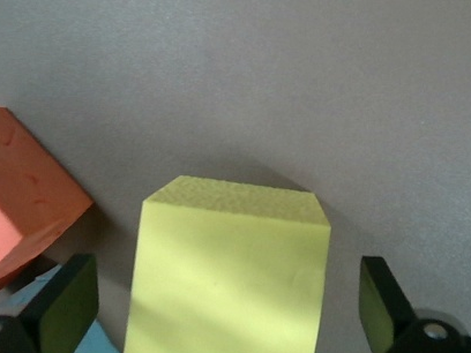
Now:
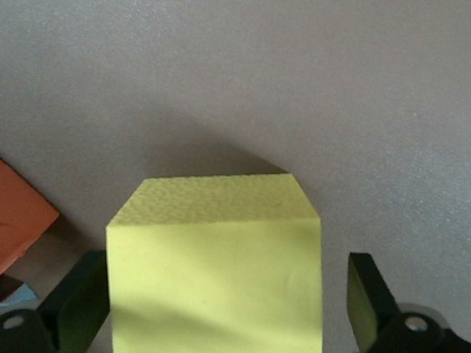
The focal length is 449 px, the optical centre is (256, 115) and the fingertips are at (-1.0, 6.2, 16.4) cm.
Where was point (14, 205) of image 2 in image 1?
[54, 188]
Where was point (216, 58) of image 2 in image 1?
[237, 66]
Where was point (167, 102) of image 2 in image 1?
[193, 104]
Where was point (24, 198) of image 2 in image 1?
[64, 185]
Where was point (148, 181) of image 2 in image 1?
[183, 177]
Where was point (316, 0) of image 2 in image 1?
[330, 15]
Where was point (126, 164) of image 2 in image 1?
[153, 159]
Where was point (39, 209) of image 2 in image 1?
[76, 195]
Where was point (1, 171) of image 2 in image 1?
[46, 160]
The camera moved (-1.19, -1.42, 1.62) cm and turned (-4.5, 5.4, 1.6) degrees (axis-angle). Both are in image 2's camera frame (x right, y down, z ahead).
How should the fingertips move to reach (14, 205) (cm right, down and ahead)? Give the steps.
Same point in image 1: (54, 188)
Lens distortion: small
Corrected for the turn = (54, 188) rotated by (4.5, -5.4, -1.6) degrees = (5, 161)
Shift in y = 161 - 205 = -44 px
Pixels from centre = 161 - 115 = 46 px
Depth = (focal length × move down - pixels from centre × move ahead) / shift = (449 × (-1.42) - 46 × 1.62) / (-44) = (-637.58 - 74.52) / (-44) = -712.1 / (-44) = 16.2 cm
Right of the camera = (x - centre x) × depth / focal length = (14 - 256) × 16.2 / 449 = -8.7 cm
Down from the camera = (y - centre y) × depth / focal length = (205 - 115) × 16.2 / 449 = 3.2 cm
Offset = (right, down, depth) - fingertips = (-8.7, 3.2, 16.2) - (-1.0, 6.2, 16.4) = (-7.7, -3.0, -0.2) cm
Would the fingertips close on that exact spot? no
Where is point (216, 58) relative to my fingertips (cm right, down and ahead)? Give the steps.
Same point in image 1: (237, 66)
Lens distortion: small
Corrected for the turn = (237, 66) rotated by (4.5, -5.4, -1.6) degrees = (192, 30)
Shift in y = 30 - 58 = -28 px
Pixels from centre = 30 - 115 = -85 px
Depth = (focal length × move down - pixels from centre × move ahead) / shift = (449 × (-1.42) - (-85) × 1.62) / (-28) = (-637.58 - (-137.7)) / (-28) = -499.88 / (-28) = 17.9 cm
Right of the camera = (x - centre x) × depth / focal length = (216 - 256) × 17.9 / 449 = -1.6 cm
Down from the camera = (y - centre y) × depth / focal length = (58 - 115) × 17.9 / 449 = -2.3 cm
Offset = (right, down, depth) - fingertips = (-1.6, -2.3, 17.9) - (-1.0, 6.2, 16.4) = (-0.6, -8.5, 1.5) cm
Would the fingertips close on that exact spot? no
